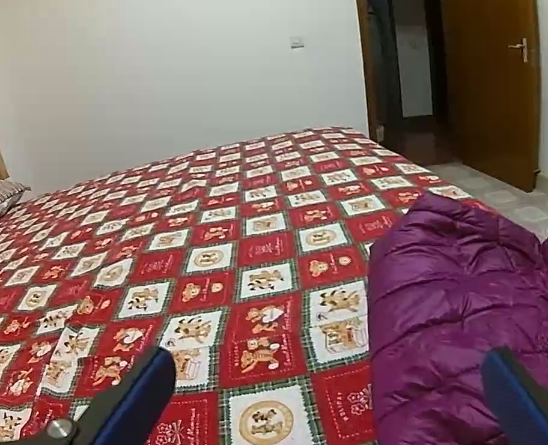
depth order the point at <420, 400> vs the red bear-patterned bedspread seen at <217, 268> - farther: the red bear-patterned bedspread seen at <217, 268>
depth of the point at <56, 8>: 170 cm
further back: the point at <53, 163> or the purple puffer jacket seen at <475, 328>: the point at <53, 163>
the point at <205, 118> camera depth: 221 cm
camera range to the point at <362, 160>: 96 cm
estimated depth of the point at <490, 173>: 237 cm
